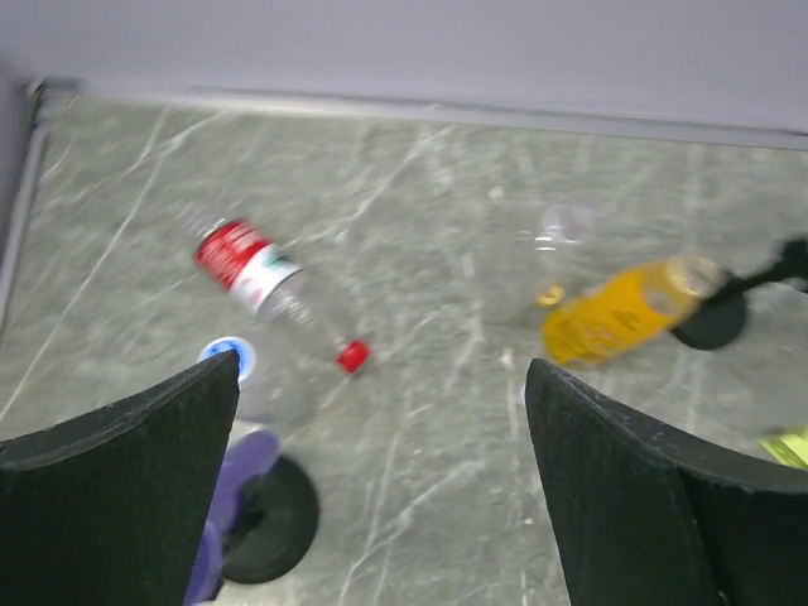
With the picture turned half a revolution, where would the red-labelled bottle at (282, 291) lie relative to the gripper, left or right?
right
Suppose the picture is shown in a mirror. Does the red-labelled bottle at (282, 291) then appear on the right?
yes
